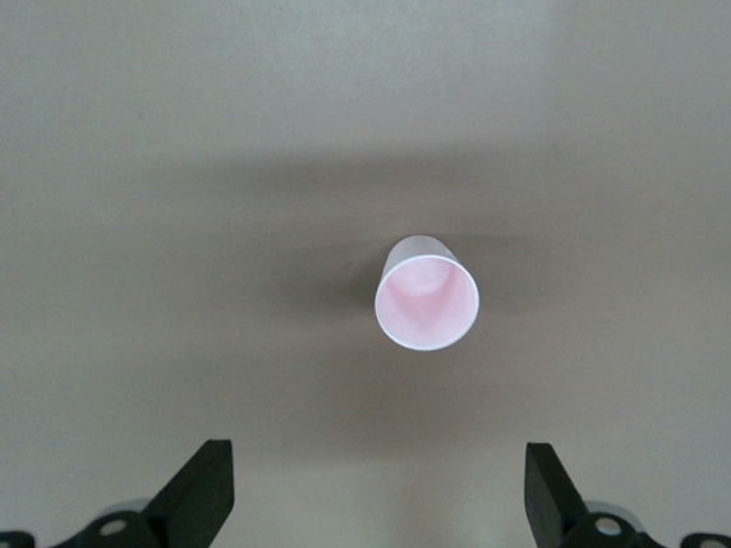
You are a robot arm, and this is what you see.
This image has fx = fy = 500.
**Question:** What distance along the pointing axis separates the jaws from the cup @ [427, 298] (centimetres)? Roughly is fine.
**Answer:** Measured along the approach axis, the fingertips are short of the cup @ [427, 298] by 27 cm.

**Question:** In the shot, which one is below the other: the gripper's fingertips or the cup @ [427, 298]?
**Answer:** In the shot, the gripper's fingertips are below the cup @ [427, 298].

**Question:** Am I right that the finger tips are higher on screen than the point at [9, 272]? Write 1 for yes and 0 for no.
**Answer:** 0.

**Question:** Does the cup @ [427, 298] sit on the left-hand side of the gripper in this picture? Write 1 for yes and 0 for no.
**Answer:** 0

